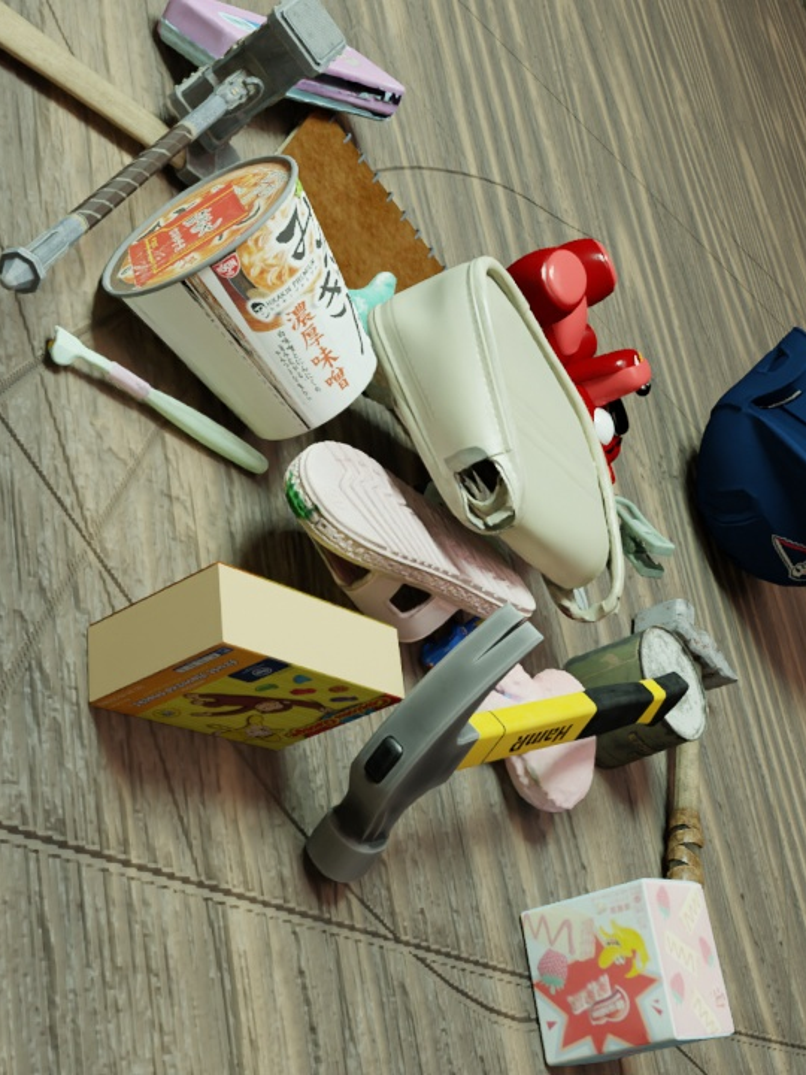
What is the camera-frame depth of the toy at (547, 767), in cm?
91.0
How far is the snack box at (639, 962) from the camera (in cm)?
84.6
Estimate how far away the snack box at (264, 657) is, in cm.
66.9
